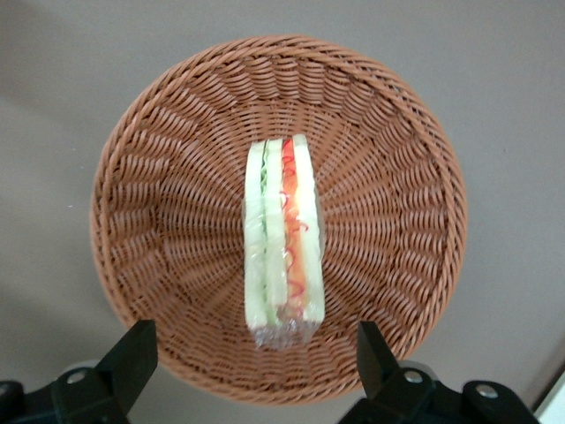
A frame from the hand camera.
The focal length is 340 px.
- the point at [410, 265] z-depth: 295 mm
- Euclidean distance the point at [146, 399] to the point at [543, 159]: 449 mm
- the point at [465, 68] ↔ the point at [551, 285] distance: 223 mm
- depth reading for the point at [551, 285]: 329 mm
